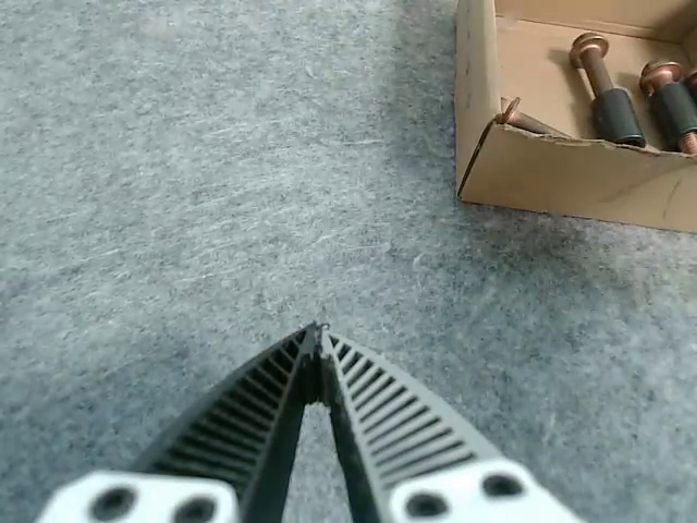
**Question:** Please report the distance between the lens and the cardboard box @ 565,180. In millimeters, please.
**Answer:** 208 mm

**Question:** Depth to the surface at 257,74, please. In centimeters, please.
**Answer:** 26.6 cm

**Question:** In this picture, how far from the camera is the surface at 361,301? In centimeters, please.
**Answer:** 19.9 cm

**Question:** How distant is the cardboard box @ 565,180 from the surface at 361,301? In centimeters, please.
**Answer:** 10.1 cm

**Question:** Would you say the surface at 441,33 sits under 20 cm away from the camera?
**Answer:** No

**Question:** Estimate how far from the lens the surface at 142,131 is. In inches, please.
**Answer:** 9.4 in

